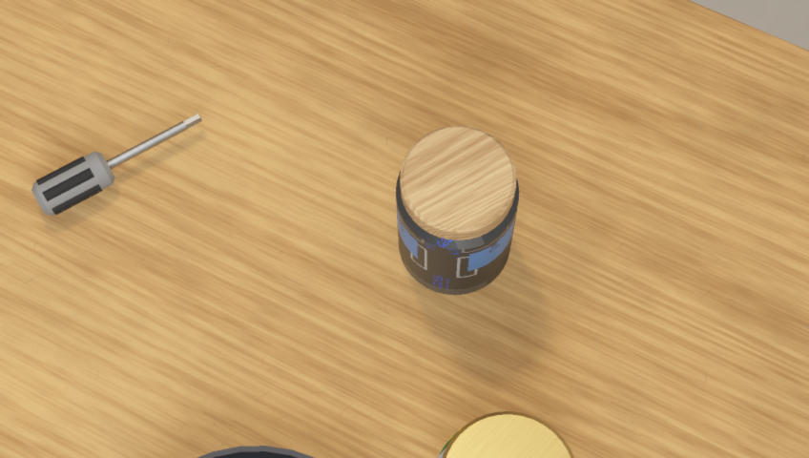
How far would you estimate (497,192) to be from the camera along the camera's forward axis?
26.34 inches

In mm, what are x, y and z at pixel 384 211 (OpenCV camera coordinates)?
(-11, -10, 775)

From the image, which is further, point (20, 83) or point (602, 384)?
point (20, 83)

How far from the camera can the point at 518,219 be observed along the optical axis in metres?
0.771

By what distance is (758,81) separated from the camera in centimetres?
80.1

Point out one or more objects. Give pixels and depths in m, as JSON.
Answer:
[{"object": "jar", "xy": [456, 209], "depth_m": 0.666}]

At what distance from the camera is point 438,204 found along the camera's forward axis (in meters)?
0.667

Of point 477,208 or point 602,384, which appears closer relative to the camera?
point 477,208

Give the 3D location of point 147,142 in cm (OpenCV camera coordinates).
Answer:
(-15.1, -5.1, 77.7)

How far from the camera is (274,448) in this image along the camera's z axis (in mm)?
687

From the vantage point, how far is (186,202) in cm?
77.8

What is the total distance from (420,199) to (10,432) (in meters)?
0.266

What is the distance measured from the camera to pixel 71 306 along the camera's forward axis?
75.6 centimetres

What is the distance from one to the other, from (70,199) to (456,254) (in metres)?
0.234

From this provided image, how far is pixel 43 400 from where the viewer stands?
737 mm

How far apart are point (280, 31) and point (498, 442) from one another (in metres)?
0.326

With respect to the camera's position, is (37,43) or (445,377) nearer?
(445,377)

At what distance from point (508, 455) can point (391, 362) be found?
0.485 ft
